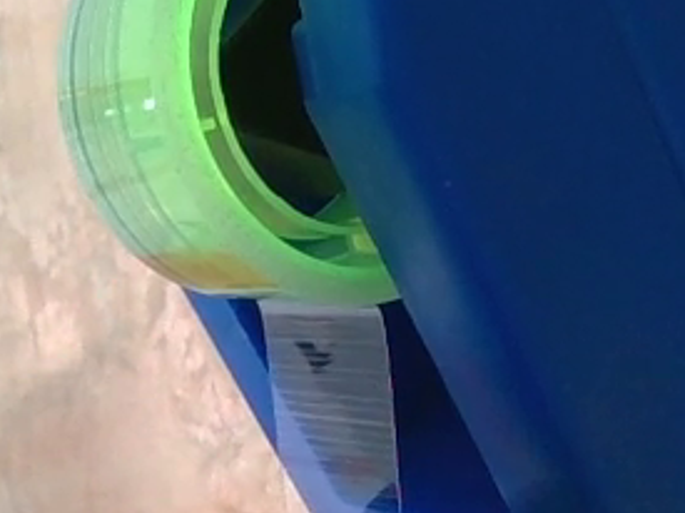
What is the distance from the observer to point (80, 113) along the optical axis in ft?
0.28

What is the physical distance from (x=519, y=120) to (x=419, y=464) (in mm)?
36

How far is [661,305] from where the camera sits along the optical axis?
8.3cm

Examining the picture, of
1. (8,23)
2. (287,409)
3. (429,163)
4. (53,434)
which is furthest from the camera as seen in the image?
(53,434)

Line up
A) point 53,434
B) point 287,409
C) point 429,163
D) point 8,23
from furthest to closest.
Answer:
point 53,434, point 8,23, point 287,409, point 429,163

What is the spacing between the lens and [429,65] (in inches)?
2.84

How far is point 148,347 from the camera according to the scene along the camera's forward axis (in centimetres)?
27.7

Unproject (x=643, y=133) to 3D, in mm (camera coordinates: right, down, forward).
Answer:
(26, -10, 83)

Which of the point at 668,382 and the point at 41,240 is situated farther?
the point at 41,240

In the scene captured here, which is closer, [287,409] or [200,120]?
[200,120]

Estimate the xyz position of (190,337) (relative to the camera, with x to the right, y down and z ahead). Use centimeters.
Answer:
(-3.9, 2.1, 25.5)

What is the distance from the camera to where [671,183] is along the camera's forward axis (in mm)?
84

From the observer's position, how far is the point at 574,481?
0.261ft

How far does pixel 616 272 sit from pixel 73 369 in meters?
0.27

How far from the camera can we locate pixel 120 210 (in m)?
0.09

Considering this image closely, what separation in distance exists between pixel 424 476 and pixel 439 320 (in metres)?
0.02

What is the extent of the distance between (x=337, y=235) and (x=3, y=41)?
0.27m

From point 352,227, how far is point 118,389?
23.4 centimetres

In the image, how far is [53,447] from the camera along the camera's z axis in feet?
1.18

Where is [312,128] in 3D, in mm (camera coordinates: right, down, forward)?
(-2, -10, 79)

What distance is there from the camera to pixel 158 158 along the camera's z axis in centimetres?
7.8

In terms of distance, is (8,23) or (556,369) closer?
(556,369)
